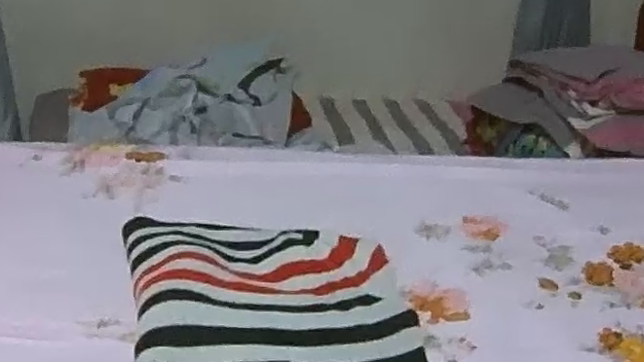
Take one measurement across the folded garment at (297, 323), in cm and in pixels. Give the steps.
Real size ≈ 20.7 cm
Edge pixels: (134, 333), (418, 317)
Size in the image = sqrt((418 - 134)^2 + (333 - 317)^2) = 284 px
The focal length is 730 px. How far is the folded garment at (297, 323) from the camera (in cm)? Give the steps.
Distance = focal length * real size / size in the image = 730 * 20.7 / 284 = 53.2 cm
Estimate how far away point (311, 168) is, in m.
0.92
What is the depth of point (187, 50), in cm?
218.8
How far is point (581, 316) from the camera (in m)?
0.63
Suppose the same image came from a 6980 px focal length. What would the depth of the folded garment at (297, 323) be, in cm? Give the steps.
Distance = focal length * real size / size in the image = 6980 * 20.7 / 284 = 508.8 cm
